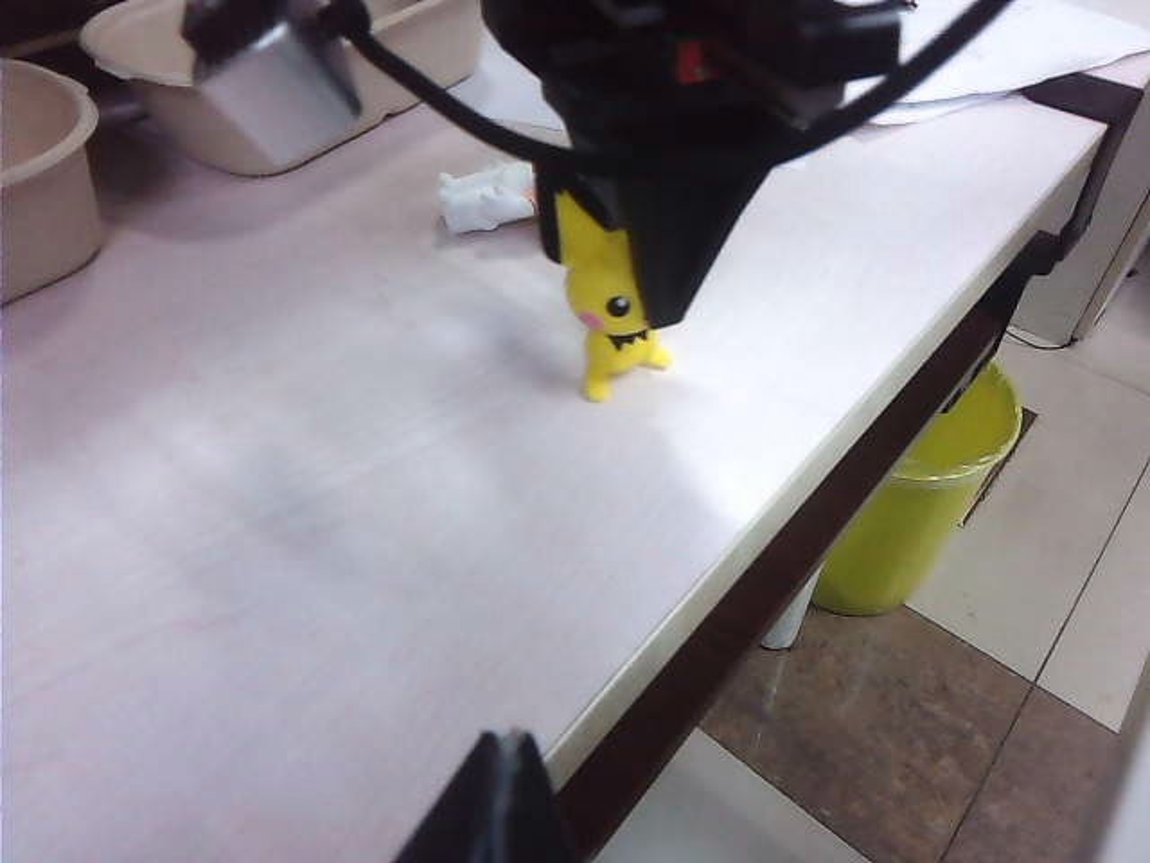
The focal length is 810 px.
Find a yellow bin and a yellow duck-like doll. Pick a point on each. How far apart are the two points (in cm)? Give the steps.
Yellow bin: pixel (888, 549), depth ~ 88.1 cm
Yellow duck-like doll: pixel (604, 301), depth ~ 22.8 cm
Gap across the image ~ 35.6 cm
Depth gap = 88.1 - 22.8 = 65.3 cm
Distance = sqrt(gap across the image**2 + depth gap**2) = sqrt(35.6**2 + 65.3**2) = 74.4 cm
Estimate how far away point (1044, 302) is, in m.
1.27
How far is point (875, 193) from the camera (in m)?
0.33
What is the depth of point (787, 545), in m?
0.29
